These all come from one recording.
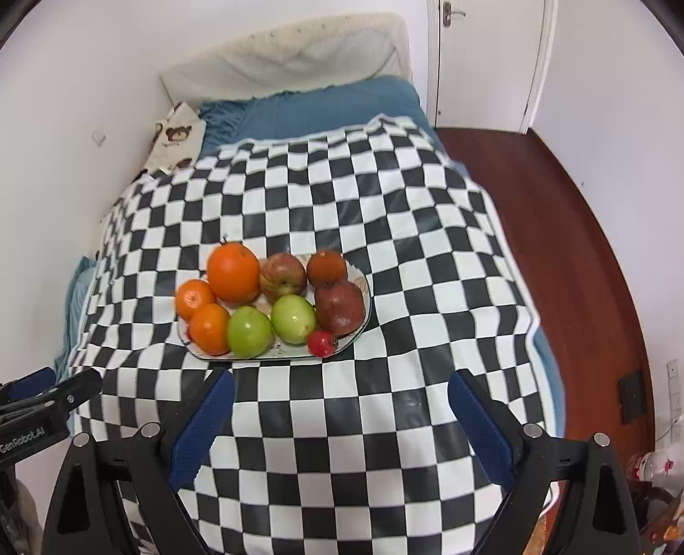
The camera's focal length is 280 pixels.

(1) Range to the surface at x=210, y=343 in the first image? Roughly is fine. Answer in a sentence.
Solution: It's 31 centimeters away.
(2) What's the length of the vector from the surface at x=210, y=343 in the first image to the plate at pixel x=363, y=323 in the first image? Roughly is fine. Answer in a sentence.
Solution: The distance is about 19 centimeters.
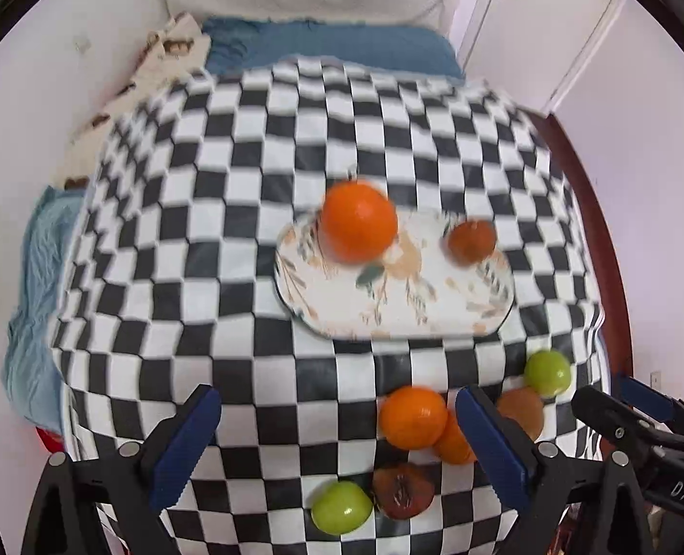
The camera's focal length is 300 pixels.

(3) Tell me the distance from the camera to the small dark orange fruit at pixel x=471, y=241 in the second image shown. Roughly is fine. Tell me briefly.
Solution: Maybe 31 centimeters.
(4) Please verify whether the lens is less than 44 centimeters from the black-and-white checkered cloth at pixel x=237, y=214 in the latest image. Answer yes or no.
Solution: yes
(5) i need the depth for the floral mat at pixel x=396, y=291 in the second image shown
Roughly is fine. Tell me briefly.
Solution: 32 centimeters or so.
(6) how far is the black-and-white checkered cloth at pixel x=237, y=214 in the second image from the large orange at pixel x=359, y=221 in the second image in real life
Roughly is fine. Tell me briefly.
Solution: About 13 centimeters apart.
